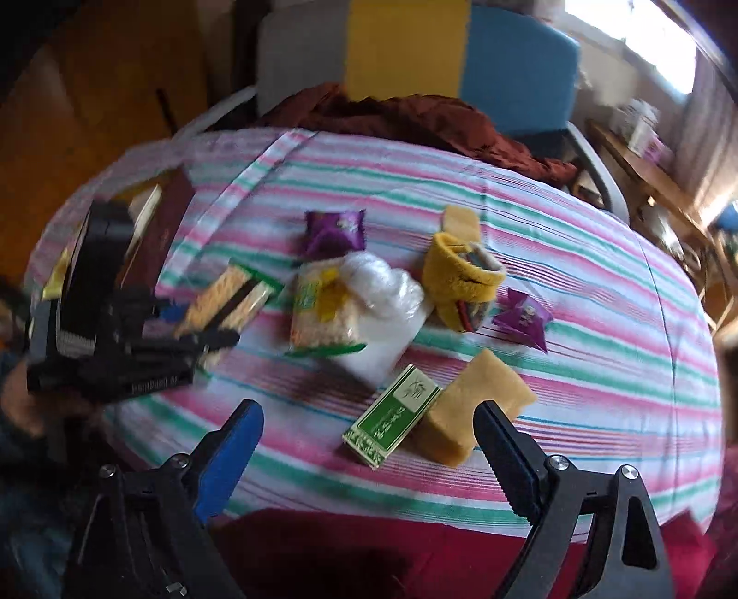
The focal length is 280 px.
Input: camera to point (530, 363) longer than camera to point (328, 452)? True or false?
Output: True.
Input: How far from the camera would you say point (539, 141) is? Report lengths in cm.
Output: Roughly 65.8 cm.
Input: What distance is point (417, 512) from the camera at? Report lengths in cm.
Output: Estimated at 17.0 cm.
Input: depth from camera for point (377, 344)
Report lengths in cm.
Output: Close to 21.7 cm.
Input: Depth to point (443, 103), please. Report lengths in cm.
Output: Its depth is about 43.9 cm.
